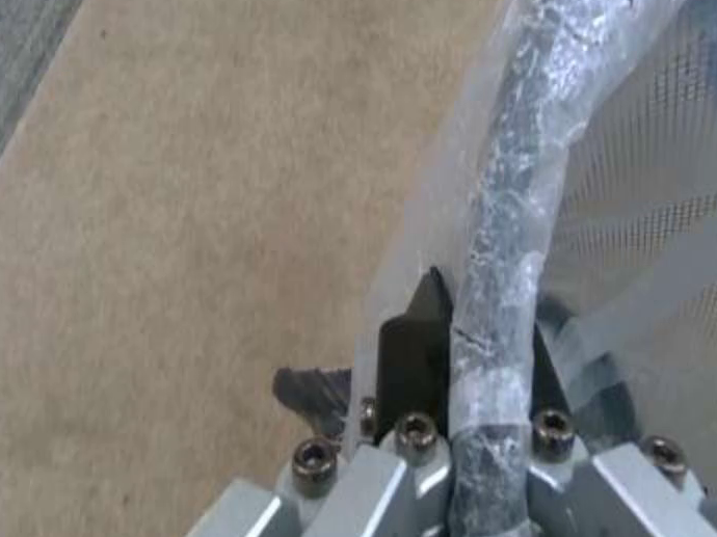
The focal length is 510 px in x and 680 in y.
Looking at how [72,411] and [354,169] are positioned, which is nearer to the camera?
[72,411]

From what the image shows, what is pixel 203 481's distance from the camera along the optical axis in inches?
16.11

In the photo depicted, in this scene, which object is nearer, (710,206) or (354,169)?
(710,206)

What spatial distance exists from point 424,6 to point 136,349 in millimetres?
413

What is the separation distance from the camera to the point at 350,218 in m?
0.498

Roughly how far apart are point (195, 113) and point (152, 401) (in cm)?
22.7

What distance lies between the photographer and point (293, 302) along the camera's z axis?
1.534 ft

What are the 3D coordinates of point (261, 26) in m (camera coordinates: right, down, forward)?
(-0.104, -0.198, 0.581)

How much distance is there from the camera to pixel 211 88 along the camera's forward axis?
550 mm

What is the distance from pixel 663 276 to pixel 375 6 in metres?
0.445

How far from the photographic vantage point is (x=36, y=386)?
17.19 inches

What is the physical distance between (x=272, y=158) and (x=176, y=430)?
0.216 metres

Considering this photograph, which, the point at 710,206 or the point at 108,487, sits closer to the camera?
the point at 710,206

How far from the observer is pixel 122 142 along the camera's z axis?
526 millimetres

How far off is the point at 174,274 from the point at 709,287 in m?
0.416

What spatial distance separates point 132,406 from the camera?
1.415 feet

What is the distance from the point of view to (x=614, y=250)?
23.6 centimetres

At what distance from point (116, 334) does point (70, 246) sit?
0.276 ft

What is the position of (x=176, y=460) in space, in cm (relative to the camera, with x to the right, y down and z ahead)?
(-14.5, 11.7, 41.5)

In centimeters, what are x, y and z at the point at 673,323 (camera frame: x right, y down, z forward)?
(15.9, 2.0, 23.9)

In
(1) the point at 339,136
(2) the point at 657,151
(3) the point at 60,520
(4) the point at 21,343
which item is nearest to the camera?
(2) the point at 657,151

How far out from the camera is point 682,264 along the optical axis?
22.4cm

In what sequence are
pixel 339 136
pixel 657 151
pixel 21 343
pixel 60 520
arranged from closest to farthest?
pixel 657 151 < pixel 60 520 < pixel 21 343 < pixel 339 136
